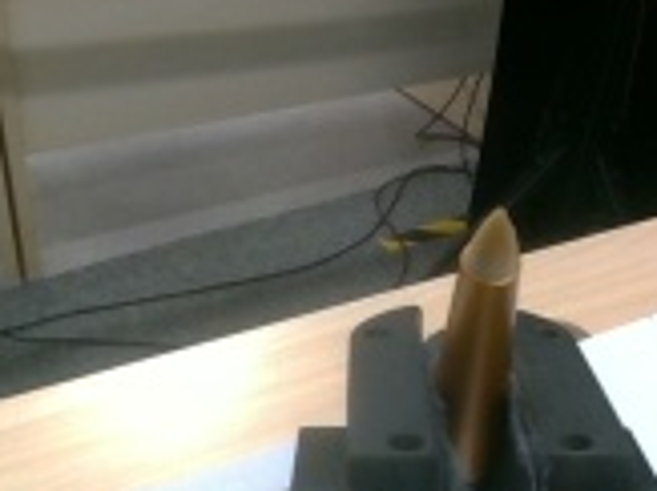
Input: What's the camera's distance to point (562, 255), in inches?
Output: 23.0 in
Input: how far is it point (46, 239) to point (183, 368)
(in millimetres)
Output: 1252 mm
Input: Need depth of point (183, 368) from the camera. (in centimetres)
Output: 45.7 cm
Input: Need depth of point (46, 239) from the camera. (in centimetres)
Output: 162.7 cm
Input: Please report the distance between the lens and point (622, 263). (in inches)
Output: 23.0 in
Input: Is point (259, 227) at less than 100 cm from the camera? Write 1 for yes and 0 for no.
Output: 0
